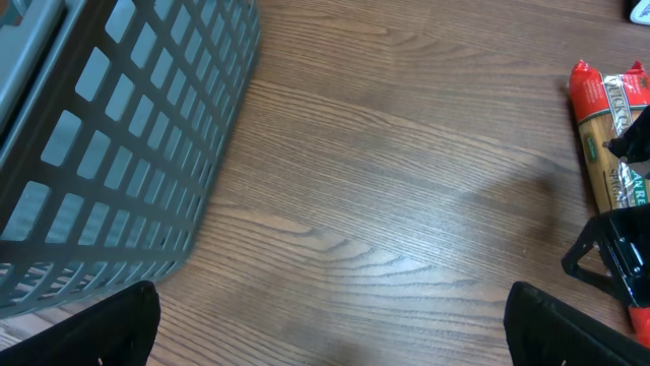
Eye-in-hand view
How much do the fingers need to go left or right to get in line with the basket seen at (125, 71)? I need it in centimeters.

For the basket seen at (125, 71): 11.2 centimeters left.

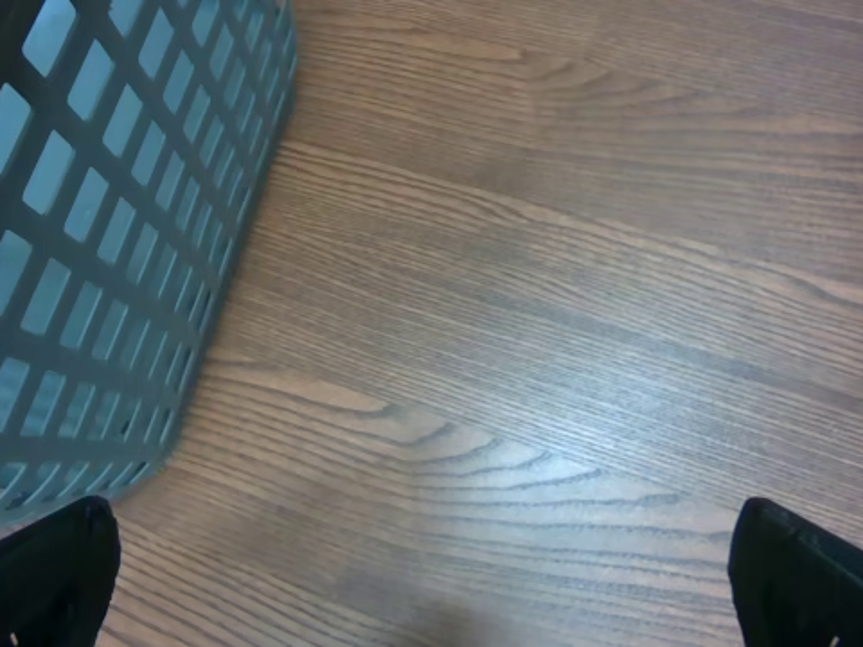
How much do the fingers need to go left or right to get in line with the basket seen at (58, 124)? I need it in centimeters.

For the basket seen at (58, 124): 11.2 centimeters left.

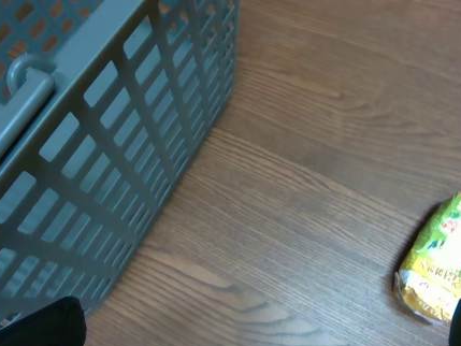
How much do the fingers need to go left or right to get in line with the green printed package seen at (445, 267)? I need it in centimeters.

For the green printed package seen at (445, 267): 18.6 centimeters right.

